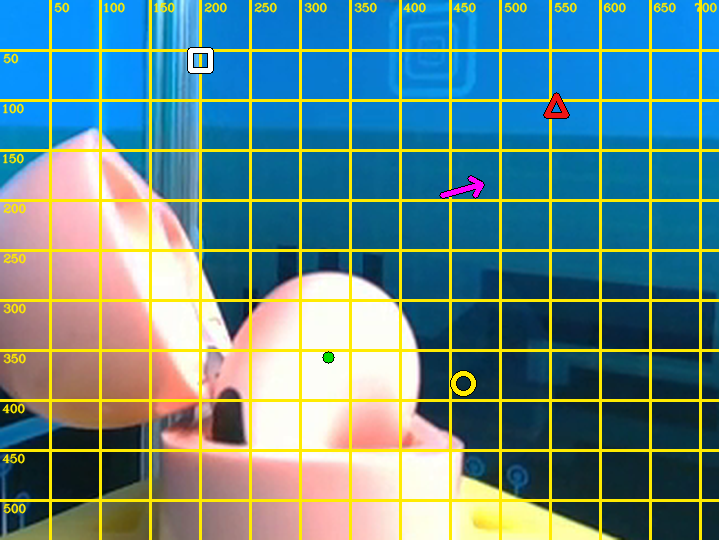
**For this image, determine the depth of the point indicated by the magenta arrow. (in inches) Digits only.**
27.7

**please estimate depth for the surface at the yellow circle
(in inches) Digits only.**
28.7

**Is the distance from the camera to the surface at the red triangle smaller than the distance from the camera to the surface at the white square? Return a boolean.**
true

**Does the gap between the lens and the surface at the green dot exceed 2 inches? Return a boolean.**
true

